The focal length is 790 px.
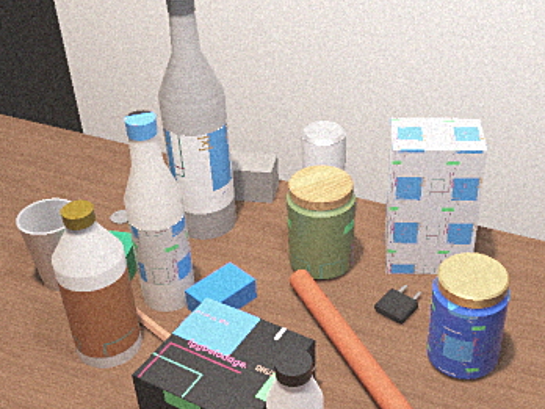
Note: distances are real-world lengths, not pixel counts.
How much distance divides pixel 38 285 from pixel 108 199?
0.177 meters

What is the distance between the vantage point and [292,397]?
24.35 inches

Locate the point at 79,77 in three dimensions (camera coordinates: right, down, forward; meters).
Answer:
(-0.377, -0.248, 1.568)

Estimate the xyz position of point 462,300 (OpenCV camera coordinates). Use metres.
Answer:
(0.177, 0.089, 0.722)

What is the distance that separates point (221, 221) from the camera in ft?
3.218

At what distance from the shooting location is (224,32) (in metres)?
1.355

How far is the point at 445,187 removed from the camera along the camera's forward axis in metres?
0.840

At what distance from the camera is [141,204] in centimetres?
80.4

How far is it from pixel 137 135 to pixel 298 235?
22.2 cm

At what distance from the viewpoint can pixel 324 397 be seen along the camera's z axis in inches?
30.54

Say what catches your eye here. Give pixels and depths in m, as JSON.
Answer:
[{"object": "plug", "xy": [397, 304], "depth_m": 0.857}, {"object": "block", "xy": [223, 289], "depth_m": 0.869}, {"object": "hammer", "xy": [390, 403], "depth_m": 0.735}, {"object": "jar", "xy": [321, 221], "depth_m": 0.859}]

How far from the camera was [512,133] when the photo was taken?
121.9 centimetres

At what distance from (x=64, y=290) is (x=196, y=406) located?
18.0 cm

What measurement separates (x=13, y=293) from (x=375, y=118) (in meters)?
0.661

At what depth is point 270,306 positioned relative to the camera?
0.885m
